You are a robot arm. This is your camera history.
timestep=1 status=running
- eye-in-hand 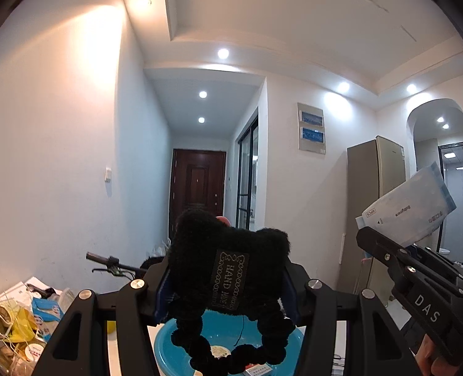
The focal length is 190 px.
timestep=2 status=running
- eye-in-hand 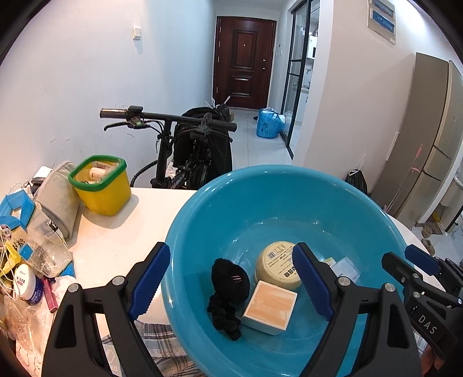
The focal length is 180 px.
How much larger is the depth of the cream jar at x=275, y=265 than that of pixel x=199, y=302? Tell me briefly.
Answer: Approximately 0.05 meters.
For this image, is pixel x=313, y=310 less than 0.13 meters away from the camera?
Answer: No
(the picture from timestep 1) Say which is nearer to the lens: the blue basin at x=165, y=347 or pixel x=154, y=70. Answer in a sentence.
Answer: The blue basin at x=165, y=347 is closer to the camera.
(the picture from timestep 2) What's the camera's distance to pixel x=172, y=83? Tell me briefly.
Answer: Somewhere near 1.38 meters.
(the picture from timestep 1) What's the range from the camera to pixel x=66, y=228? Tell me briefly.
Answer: Approximately 0.69 meters.
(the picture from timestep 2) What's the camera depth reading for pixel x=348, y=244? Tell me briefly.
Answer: Estimated at 0.27 meters.
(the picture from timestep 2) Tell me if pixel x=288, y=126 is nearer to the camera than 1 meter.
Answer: No
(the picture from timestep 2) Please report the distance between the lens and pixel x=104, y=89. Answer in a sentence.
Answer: I'd say 0.60 meters.
